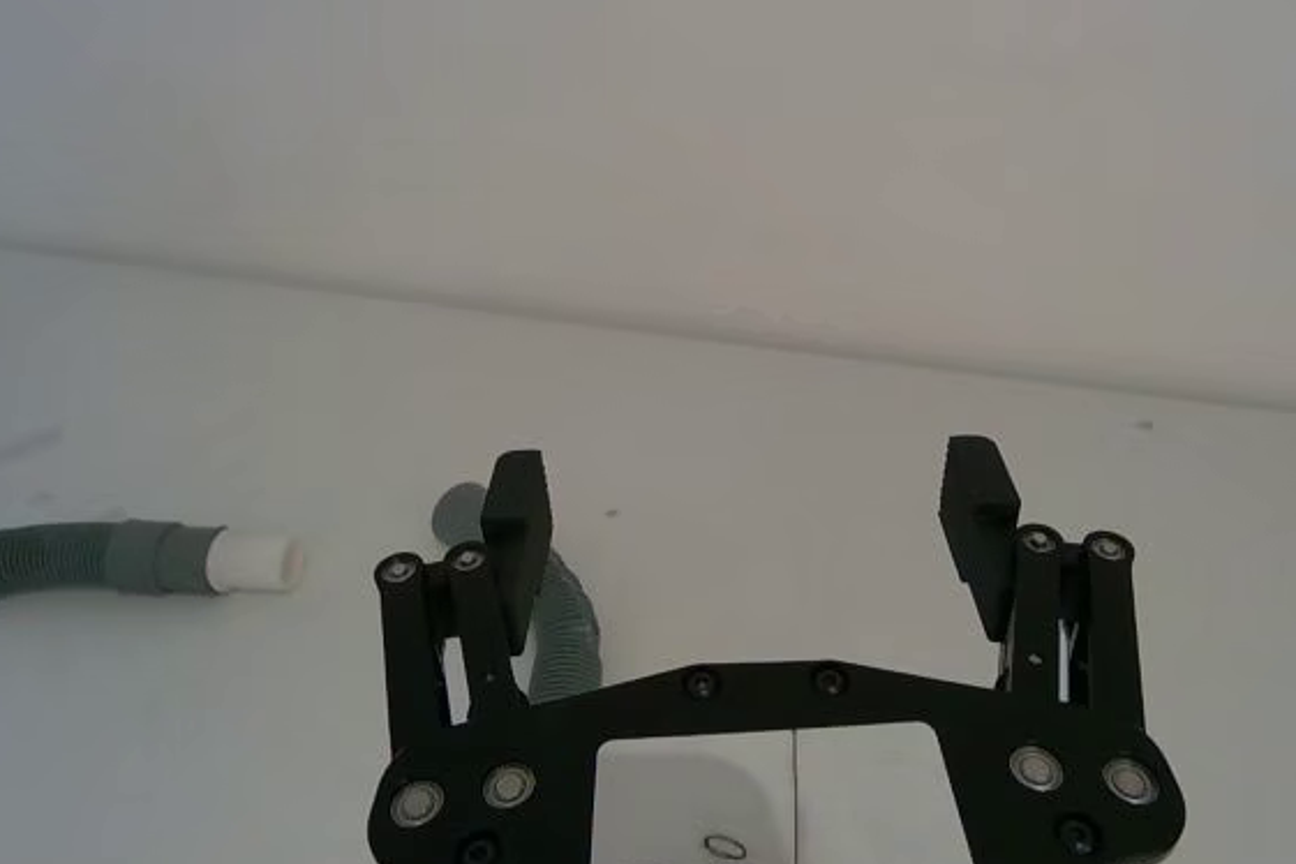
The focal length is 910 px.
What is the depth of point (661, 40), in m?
0.425
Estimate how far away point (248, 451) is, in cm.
41.4
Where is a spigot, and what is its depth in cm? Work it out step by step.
Pixel: (257, 564)
Opposite edges: (206, 560), (303, 560)
Size in pixels = 303 - 206 = 97 px
True size ≈ 3.5 cm
Distance from the camera = focal length * true size / size in pixels = 910 * 3.5 / 97 = 32.8 cm
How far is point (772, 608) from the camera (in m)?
0.359
